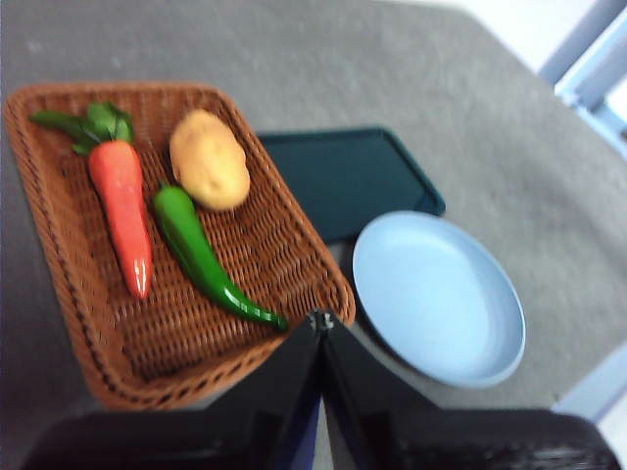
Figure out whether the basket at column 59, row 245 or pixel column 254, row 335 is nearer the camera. basket at column 59, row 245
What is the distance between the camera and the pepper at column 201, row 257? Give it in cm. 35.4
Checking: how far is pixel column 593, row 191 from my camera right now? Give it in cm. 76.0
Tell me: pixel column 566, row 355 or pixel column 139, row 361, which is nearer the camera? pixel column 139, row 361
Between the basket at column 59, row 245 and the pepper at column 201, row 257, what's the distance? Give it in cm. 9.7
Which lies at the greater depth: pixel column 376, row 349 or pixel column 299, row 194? pixel column 299, row 194
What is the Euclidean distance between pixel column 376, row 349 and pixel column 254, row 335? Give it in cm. 12.0
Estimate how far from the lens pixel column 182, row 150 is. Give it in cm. 38.4
